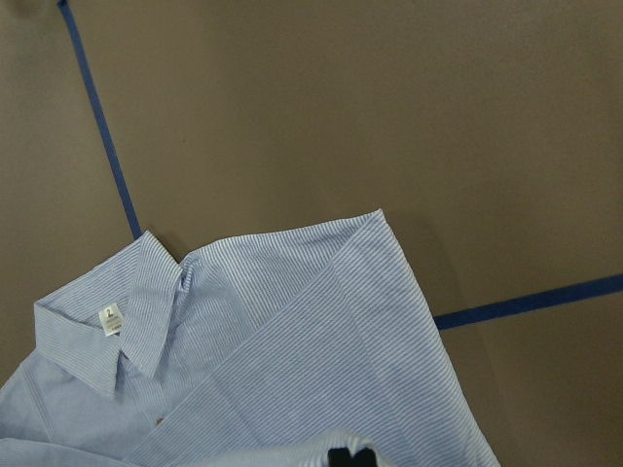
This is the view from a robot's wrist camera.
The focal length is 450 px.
<question>closer to camera: pixel <20, 299> or pixel <464, 396>?</question>
<answer>pixel <464, 396></answer>
<question>What is the depth value of pixel <188, 119> in inches? Digits only.</question>
<answer>14.1</answer>
<question>How long would a straight line from pixel <464, 396> to pixel <292, 243> be in inches? Digits only.</question>
<answer>6.2</answer>
<question>how much farther is pixel <3, 111> compared to pixel <292, 243>
(in inches) Digits only.</question>
<answer>4.0</answer>
<question>Is pixel <541, 254> more distant from the camera than 8 in? Yes or no?</question>
<answer>yes</answer>
<question>So how far away from us is pixel <246, 226> in this picture in inches? Digits only.</question>
<answer>13.7</answer>
